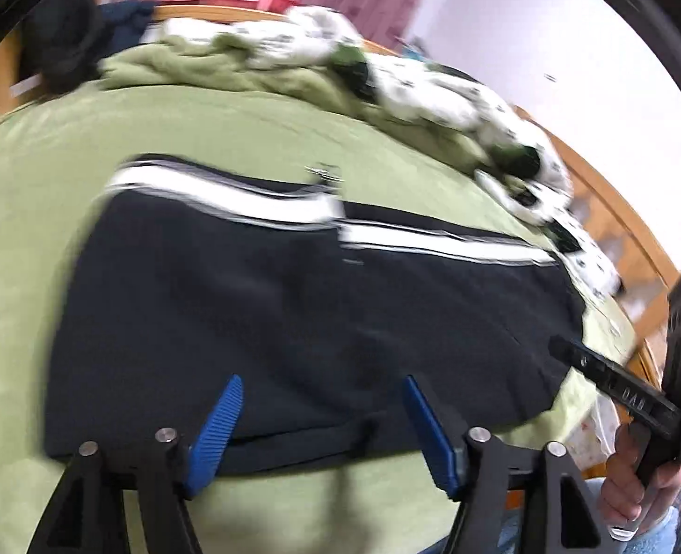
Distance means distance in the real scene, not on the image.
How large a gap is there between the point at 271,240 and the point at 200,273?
6.8 cm

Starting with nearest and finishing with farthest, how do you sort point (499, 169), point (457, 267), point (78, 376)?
point (78, 376) → point (457, 267) → point (499, 169)

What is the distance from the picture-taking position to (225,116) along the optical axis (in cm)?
44.0

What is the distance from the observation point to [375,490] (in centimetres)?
14.3

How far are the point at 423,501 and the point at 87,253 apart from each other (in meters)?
0.30

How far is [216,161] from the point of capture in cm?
32.1

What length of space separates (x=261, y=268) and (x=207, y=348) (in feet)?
0.25

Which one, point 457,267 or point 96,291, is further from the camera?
point 457,267

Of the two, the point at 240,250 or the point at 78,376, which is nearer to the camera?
the point at 78,376

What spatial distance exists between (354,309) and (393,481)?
0.432ft

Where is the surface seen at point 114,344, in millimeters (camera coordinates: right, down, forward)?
(-133, 37, 128)

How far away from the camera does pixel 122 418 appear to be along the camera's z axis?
0.344 ft

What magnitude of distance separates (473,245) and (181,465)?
0.43 metres

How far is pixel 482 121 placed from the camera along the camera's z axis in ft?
2.20

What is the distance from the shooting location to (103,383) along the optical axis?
111 millimetres

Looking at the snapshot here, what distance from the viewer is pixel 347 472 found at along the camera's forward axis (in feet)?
0.48

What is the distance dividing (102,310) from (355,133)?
610mm

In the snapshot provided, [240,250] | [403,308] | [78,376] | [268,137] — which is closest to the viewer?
[78,376]

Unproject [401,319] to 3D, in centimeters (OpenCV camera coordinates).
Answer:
(5.2, 3.6, 24.2)

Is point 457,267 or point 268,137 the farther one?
point 268,137

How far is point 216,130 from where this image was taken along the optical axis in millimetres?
388

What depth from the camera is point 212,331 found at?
6.45 inches

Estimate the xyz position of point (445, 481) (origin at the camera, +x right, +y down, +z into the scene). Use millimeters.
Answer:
(31, 55, 61)
